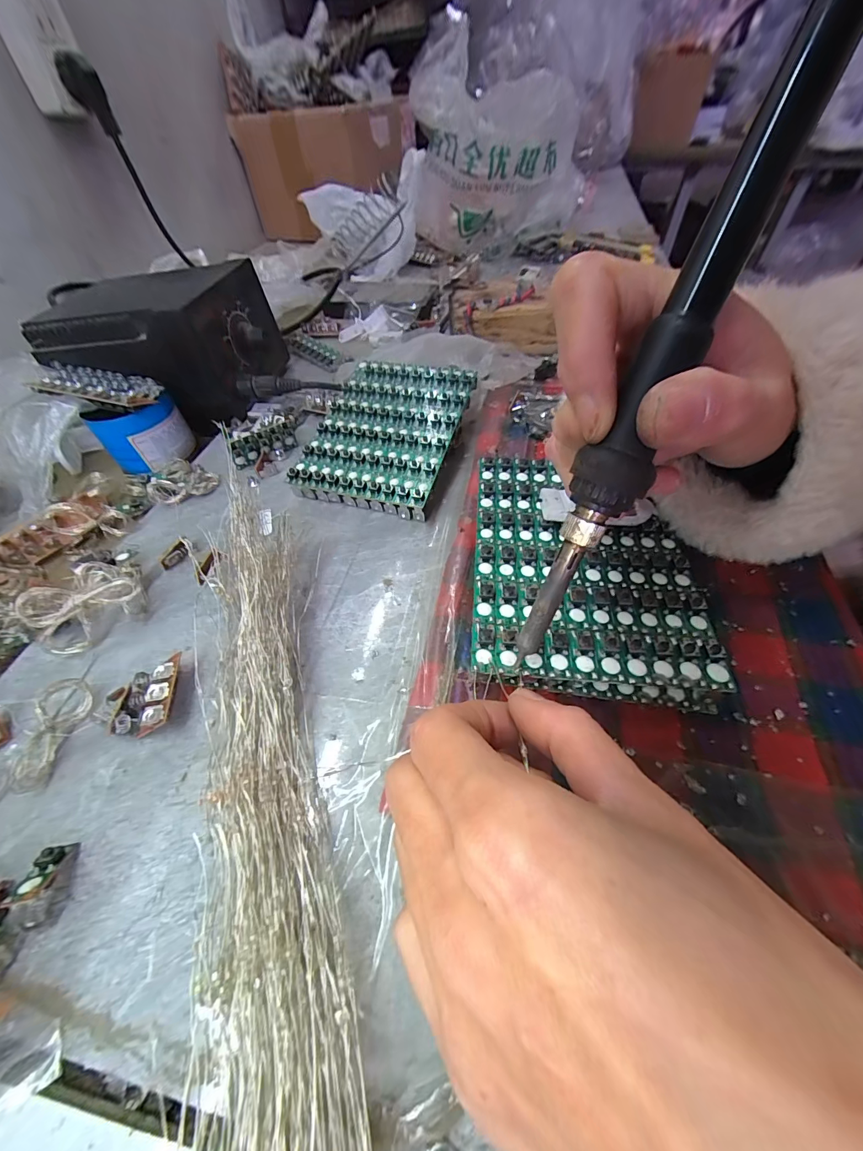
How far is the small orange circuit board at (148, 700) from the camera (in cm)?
17.9
